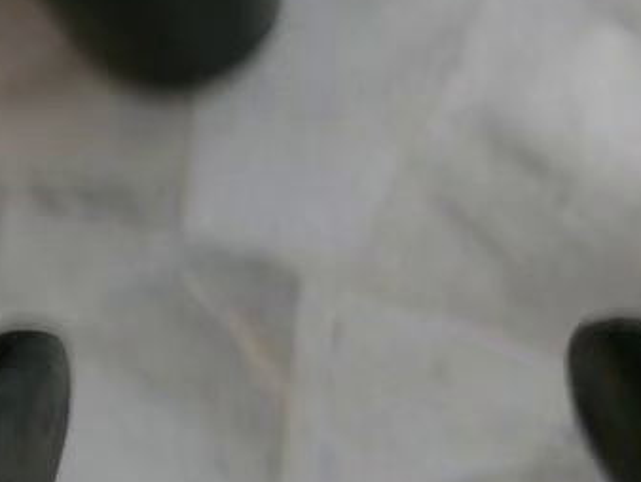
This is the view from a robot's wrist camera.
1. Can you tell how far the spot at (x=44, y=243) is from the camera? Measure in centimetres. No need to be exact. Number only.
80
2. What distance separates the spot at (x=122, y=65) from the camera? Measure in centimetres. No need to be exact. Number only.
78
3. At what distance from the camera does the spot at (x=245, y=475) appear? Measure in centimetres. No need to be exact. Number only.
68
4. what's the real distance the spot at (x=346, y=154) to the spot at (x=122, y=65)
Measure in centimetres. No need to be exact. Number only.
25
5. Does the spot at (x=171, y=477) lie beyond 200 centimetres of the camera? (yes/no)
no
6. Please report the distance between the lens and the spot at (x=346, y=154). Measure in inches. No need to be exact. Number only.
31
